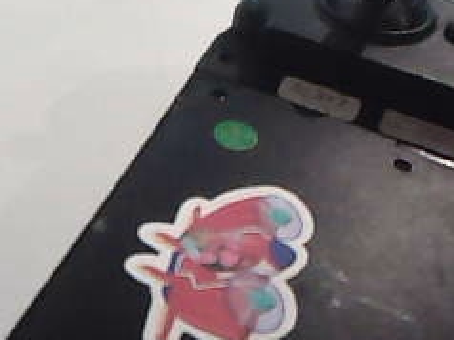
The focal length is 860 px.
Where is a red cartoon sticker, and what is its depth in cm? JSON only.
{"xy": [233, 249], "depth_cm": 17.1}
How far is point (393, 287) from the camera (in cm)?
16.9
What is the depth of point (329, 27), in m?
0.217
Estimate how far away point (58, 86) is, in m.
0.233
